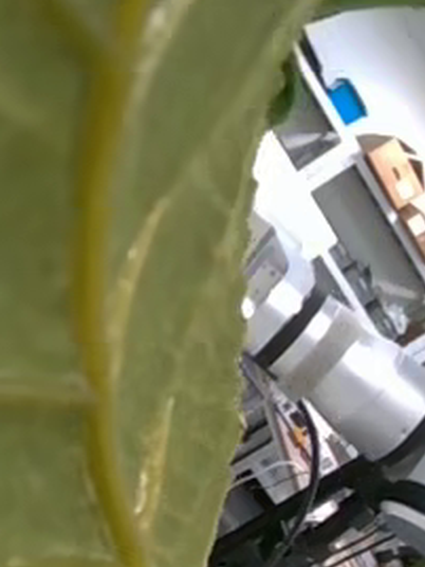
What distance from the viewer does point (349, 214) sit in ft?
18.679

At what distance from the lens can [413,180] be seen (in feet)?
18.087

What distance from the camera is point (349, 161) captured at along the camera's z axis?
5515 millimetres

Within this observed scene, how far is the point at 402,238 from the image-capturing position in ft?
18.617
